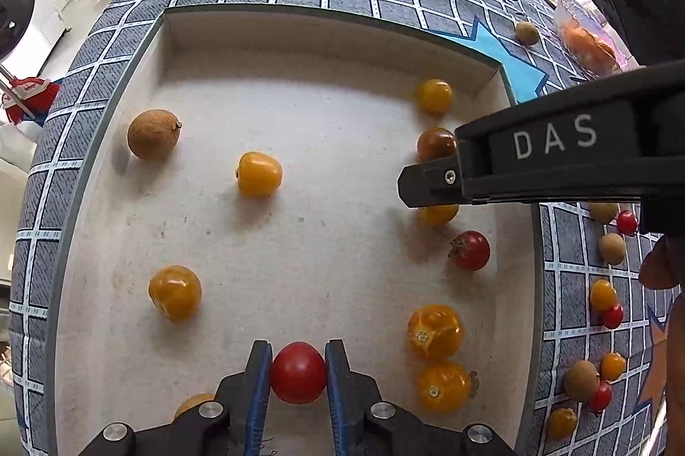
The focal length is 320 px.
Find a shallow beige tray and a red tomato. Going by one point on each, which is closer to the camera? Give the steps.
Shallow beige tray: pixel (321, 261), depth ≈ 13.8 cm
Red tomato: pixel (298, 368), depth ≈ 10.7 cm
Depths: 10.7 < 13.8
Answer: red tomato
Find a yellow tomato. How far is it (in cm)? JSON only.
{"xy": [435, 329], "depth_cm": 11.6}
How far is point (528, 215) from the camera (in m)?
0.122
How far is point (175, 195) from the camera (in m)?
0.139
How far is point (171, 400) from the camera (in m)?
0.123
